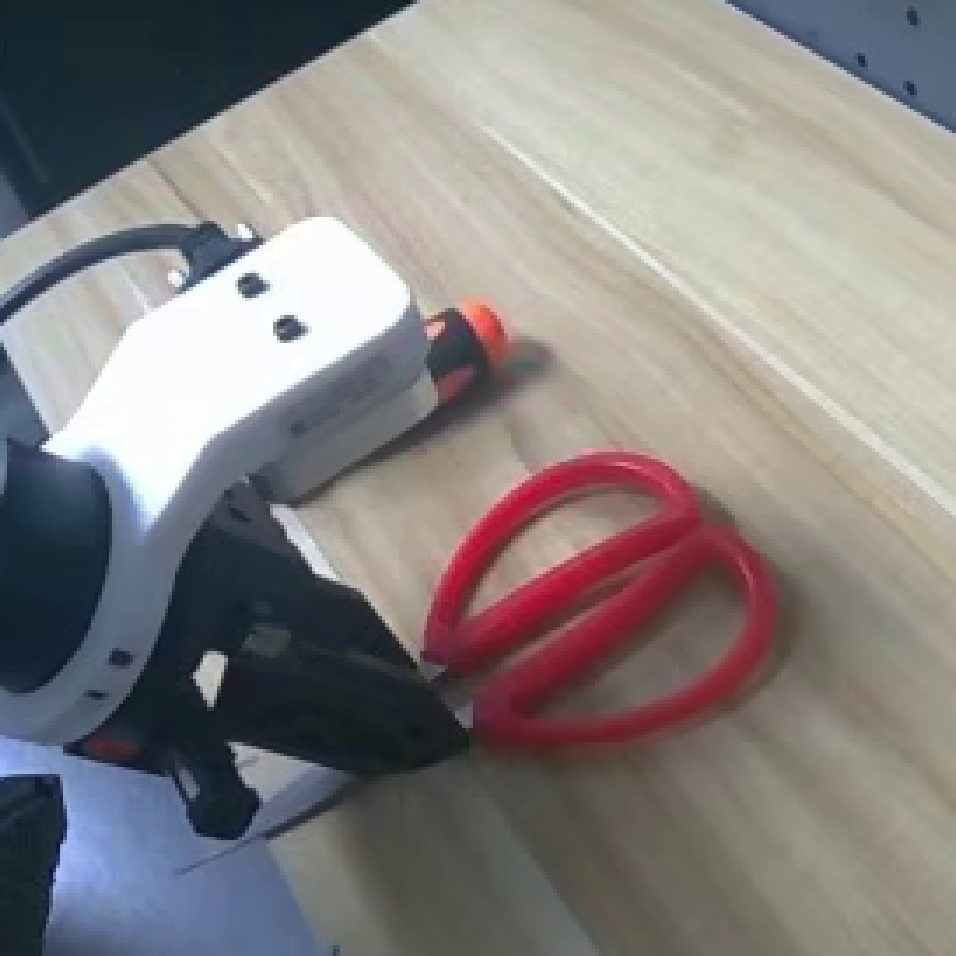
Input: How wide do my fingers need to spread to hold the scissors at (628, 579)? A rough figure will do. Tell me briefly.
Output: The real-world width of the scissors at (628, 579) is close to 77 mm.
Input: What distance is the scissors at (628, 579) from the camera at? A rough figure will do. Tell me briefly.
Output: Seen from the camera, the scissors at (628, 579) lies at a depth of 364 mm.
